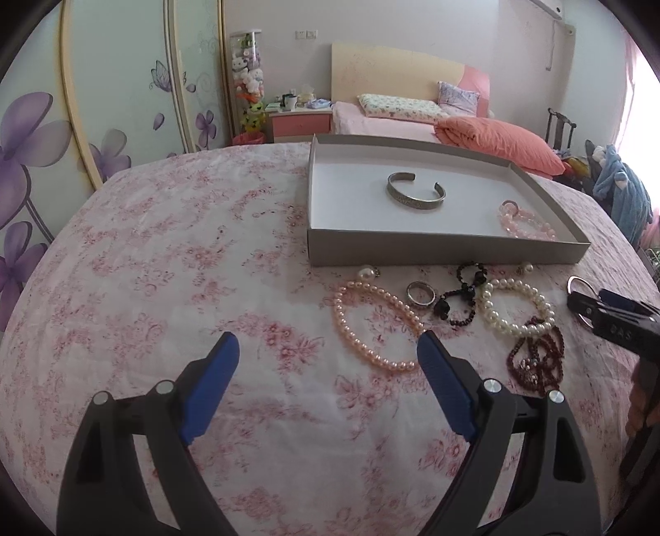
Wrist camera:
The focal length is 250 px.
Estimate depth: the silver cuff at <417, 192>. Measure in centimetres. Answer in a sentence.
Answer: It's about 26.8 centimetres away.
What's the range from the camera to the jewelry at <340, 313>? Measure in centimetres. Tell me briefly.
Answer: 16.0 centimetres from the camera.
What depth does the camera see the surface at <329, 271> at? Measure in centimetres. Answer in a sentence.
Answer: The depth is 18.7 centimetres.
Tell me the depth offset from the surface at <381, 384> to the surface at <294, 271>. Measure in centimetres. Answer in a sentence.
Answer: The surface at <294, 271> is 5.6 centimetres farther back.
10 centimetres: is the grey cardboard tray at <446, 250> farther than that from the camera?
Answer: Yep.
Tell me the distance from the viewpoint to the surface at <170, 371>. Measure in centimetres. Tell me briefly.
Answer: Approximately 12.7 centimetres.
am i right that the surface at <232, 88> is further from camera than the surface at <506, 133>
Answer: Yep.
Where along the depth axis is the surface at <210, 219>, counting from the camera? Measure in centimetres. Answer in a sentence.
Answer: It's 23.0 centimetres away.
